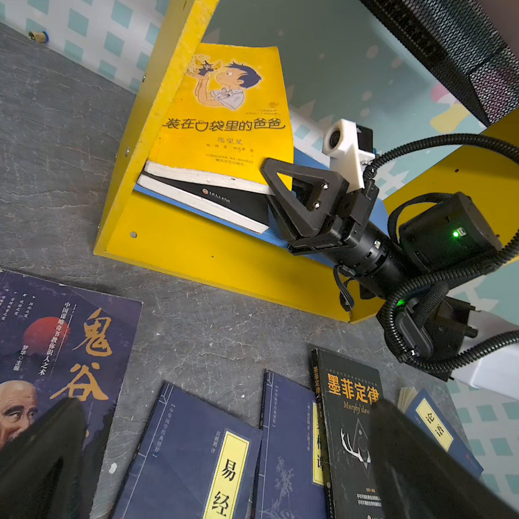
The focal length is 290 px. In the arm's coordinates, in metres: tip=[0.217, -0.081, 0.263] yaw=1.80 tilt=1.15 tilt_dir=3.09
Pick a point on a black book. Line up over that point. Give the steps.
Black book: pixel (208, 198)
Spot straight below the gripper: (77, 451)
Gap right in the picture: about 0.044 m
Gap up in the picture: about 0.192 m
Picture right, in the arm's axes = (cos(yaw), sin(yaw)) = (cos(1.80), sin(1.80)) = (-0.227, 0.974)
Picture up, in the arm's axes = (-sin(yaw), cos(yaw)) = (-0.974, -0.227)
Move = gap right * picture right + gap up * picture up = 0.044 * (-0.227, 0.974) + 0.192 * (-0.974, -0.227) = (-0.197, -0.001) m
Goal = tip + move = (0.217, -0.081) + (-0.197, -0.001) = (0.020, -0.082) m
Length of the move = sqrt((-0.197)^2 + (-0.001)^2) = 0.197 m
Already lined up (within 0.02 m)? 0.197 >= 0.02, so no
